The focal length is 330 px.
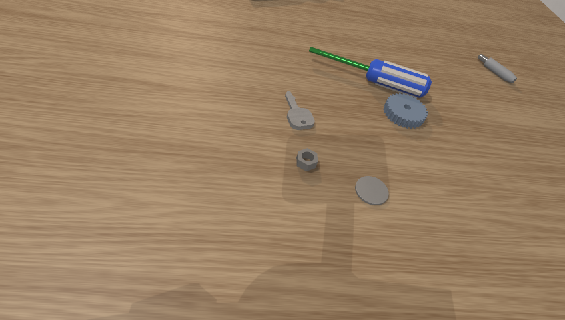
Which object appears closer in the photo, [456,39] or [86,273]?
[86,273]

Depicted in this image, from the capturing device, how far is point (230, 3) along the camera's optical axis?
0.344 meters

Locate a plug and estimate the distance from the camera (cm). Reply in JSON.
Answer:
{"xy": [498, 69], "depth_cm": 32.4}

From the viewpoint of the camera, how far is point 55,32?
0.270m

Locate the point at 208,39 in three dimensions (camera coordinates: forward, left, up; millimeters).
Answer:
(296, 67, 109)

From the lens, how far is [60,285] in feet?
0.497

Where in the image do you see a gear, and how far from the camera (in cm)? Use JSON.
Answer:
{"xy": [405, 111], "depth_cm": 25.9}

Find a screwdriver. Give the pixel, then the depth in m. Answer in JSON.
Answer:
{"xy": [388, 75], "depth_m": 0.274}

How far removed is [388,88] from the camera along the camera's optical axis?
285mm

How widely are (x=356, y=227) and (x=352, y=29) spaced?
0.779 feet

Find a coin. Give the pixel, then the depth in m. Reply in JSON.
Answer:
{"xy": [372, 191], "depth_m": 0.210}

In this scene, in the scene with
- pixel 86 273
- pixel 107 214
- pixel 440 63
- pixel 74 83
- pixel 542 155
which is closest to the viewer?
pixel 86 273

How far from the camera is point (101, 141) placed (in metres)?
0.207

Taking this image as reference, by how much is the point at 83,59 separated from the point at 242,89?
0.410 ft

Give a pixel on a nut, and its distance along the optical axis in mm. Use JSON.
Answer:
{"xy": [307, 155], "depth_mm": 220}

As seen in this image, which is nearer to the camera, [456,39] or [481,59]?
[481,59]

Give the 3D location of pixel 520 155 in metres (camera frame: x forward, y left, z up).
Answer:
(0.257, -0.187, 0.003)

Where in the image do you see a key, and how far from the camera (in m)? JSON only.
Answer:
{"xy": [298, 115], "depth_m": 0.243}

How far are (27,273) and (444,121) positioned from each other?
29.1 centimetres

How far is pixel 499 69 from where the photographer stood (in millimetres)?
323

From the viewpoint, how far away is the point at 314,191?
206mm

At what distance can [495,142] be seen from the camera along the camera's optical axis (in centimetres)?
26.2

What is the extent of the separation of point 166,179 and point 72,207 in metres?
0.050
